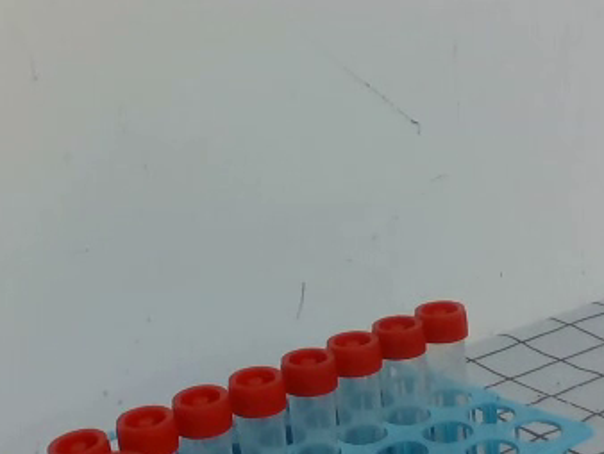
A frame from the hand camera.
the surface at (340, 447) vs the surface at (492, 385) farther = The surface at (492, 385).
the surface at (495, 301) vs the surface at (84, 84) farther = The surface at (495, 301).
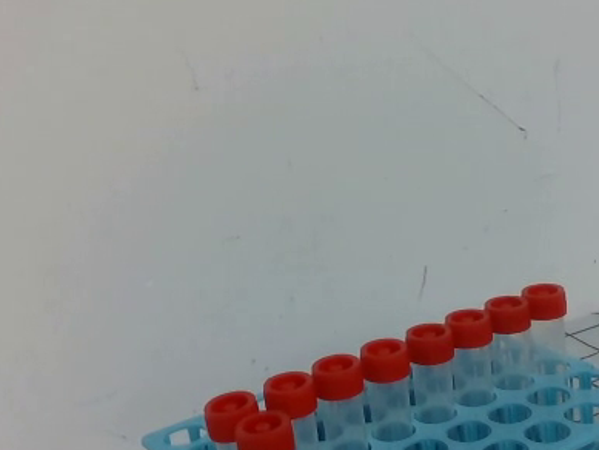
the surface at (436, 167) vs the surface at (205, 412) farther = The surface at (436, 167).
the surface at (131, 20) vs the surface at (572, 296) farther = The surface at (572, 296).
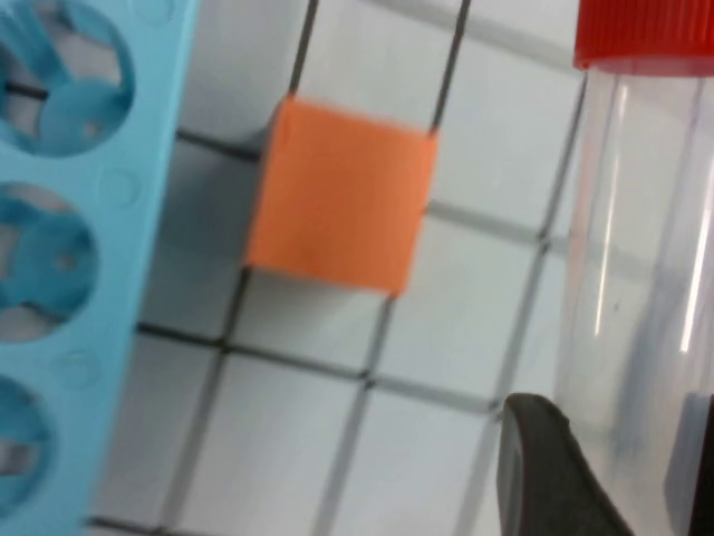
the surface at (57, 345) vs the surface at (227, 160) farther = The surface at (227, 160).
